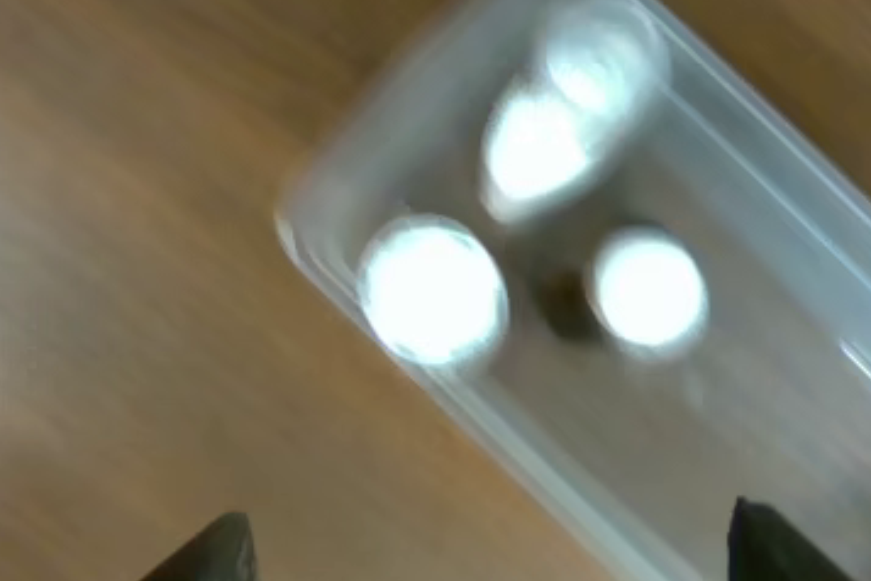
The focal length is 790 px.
What's the white cap at <433, 289>'s width in millimeters? Format: JSON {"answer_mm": 36}
Identify the one closer to the camera: the container at <855, 406> or the white cap at <433, 289>. Format: JSON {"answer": "white cap"}
